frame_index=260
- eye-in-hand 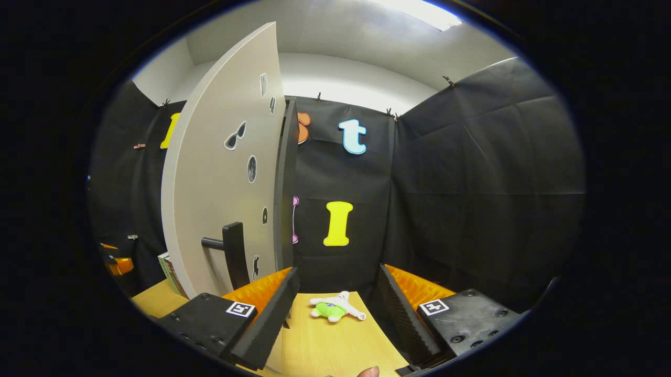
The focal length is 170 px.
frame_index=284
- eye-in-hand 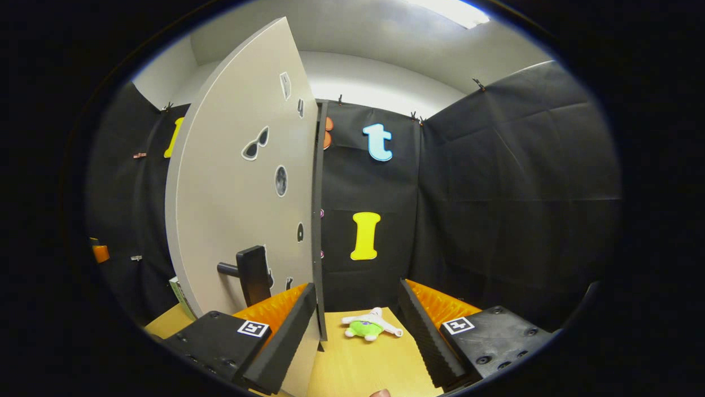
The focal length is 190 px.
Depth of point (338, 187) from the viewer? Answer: 1019 millimeters
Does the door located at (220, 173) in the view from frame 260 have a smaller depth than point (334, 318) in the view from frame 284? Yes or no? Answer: yes
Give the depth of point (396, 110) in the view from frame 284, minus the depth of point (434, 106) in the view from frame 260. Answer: 477 millimeters
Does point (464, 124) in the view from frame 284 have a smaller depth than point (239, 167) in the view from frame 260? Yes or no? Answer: no
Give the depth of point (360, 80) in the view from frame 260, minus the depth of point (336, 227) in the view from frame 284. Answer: 157 millimeters
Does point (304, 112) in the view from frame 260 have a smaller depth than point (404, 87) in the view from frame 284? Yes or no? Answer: yes
